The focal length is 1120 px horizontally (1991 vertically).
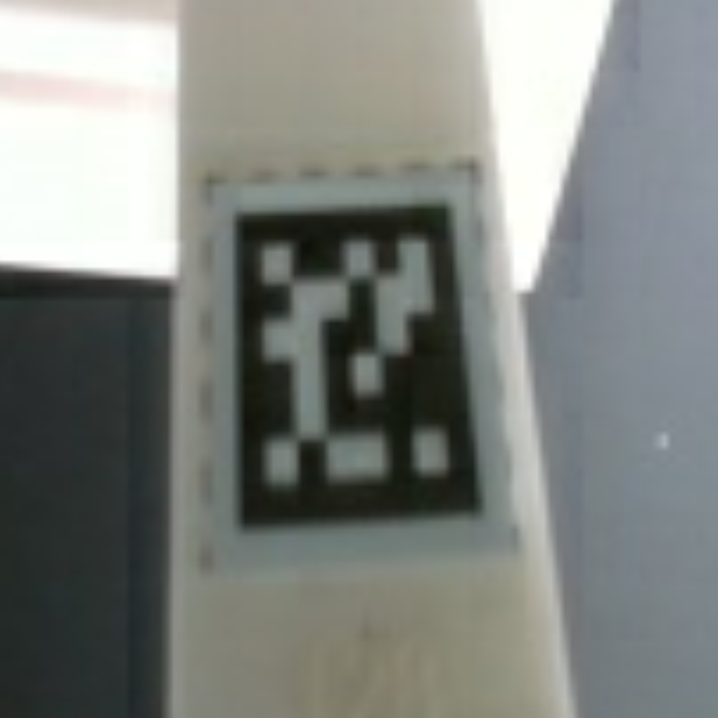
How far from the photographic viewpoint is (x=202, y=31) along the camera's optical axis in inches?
3.97

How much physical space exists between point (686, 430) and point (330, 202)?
0.610 ft

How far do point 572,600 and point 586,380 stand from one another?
5.3cm

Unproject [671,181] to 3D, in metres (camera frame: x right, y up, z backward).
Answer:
(0.062, 0.020, -0.226)

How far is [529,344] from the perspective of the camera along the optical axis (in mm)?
244

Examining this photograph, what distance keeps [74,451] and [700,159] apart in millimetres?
136

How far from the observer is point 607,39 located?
0.208 metres

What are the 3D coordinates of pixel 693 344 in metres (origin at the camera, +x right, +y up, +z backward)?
(0.073, 0.002, -0.250)

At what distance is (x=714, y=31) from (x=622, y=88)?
0.055 ft

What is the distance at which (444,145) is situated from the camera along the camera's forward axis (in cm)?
9.7

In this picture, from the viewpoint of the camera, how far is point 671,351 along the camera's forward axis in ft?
0.819

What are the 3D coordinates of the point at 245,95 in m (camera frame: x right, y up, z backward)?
(-0.010, 0.013, -0.098)

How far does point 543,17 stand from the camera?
167mm

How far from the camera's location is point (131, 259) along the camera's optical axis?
18.1cm

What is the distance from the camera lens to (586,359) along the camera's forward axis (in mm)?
248

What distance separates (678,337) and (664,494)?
0.034 metres

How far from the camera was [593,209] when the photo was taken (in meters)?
0.227
